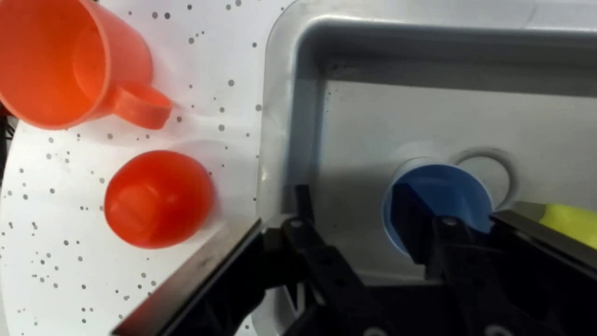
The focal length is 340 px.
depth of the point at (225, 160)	17.7 centimetres
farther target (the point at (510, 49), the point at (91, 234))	the point at (91, 234)
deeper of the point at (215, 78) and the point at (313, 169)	the point at (313, 169)
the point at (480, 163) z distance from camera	21.0 centimetres
